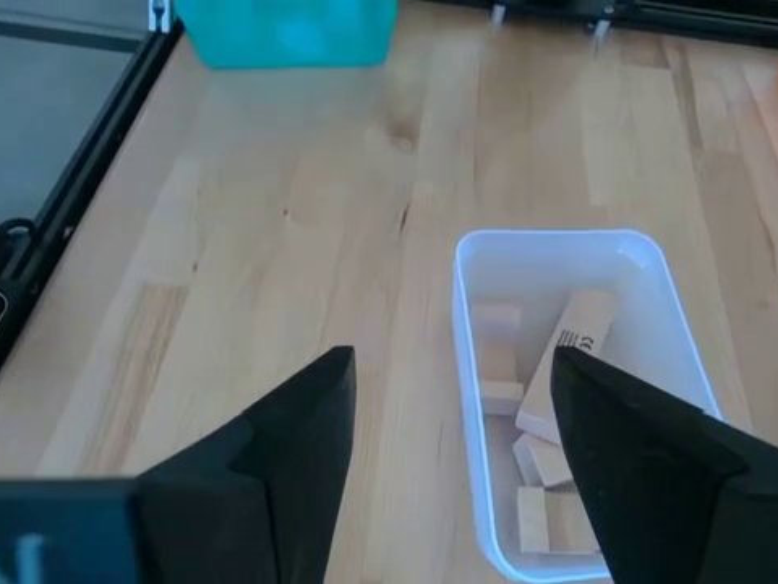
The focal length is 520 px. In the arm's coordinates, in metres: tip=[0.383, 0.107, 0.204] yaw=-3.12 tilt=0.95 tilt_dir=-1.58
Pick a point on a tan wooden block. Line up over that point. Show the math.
Tan wooden block: pixel (581, 331)
Where the gripper would land: (407, 537)
Error right in the picture ≈ 0.106 m
Error up in the picture ≈ 0.114 m
Picture right, in the arm's axes = (cos(yaw), sin(yaw)) = (cos(-3.12), sin(-3.12)) = (-1.000, -0.022)
Picture up, in the arm's axes = (-sin(yaw), cos(yaw)) = (0.022, -1.000)
Move = error right · picture right + error up · picture up = 0.106 · (-1.000, -0.022) + 0.114 · (0.022, -1.000) = (-0.103, -0.116) m
New position = tip + move = (0.383, 0.107) + (-0.103, -0.116) = (0.280, -0.009) m
Distance to move = √((-0.103)² + (-0.116)²) = 0.155 m
Lined up to begin with (within 0.02 m)? 0.155 ≥ 0.02, so no
